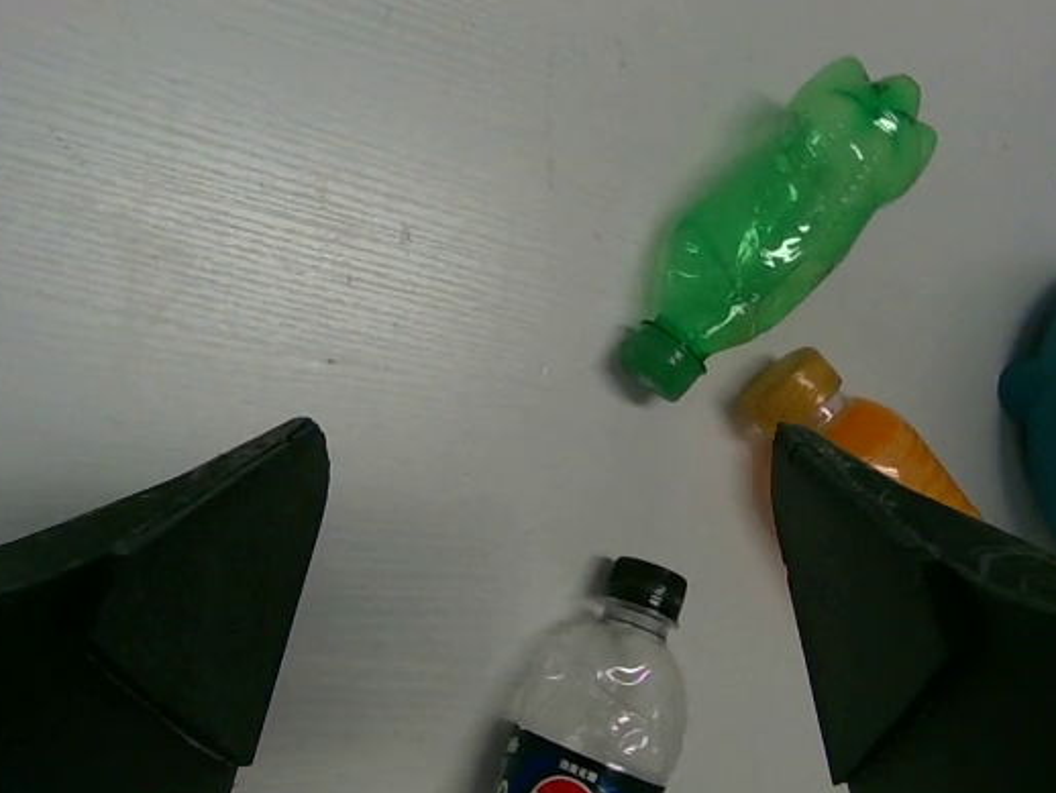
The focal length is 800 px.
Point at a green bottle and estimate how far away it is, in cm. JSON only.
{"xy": [777, 225], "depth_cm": 31.2}
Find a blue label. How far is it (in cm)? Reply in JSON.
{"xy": [555, 789], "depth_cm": 26.1}
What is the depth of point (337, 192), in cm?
27.4
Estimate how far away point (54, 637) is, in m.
0.073
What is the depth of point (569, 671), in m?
0.284
